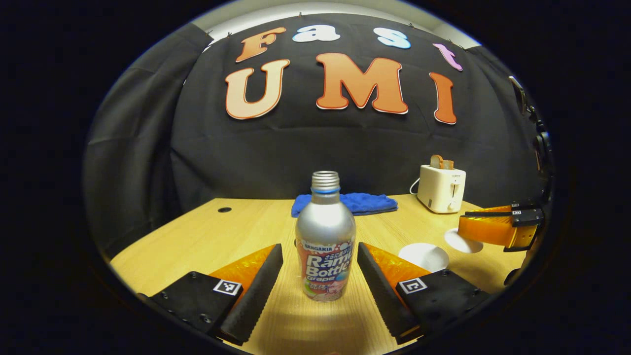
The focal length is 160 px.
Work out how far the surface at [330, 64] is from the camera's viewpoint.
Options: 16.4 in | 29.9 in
16.4 in
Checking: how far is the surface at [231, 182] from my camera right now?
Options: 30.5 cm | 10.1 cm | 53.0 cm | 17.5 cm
53.0 cm
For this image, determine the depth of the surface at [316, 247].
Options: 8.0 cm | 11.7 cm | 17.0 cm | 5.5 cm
11.7 cm
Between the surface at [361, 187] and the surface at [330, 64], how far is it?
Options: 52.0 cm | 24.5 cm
52.0 cm
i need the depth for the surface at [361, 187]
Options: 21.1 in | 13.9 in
21.1 in
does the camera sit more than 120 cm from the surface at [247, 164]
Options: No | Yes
No
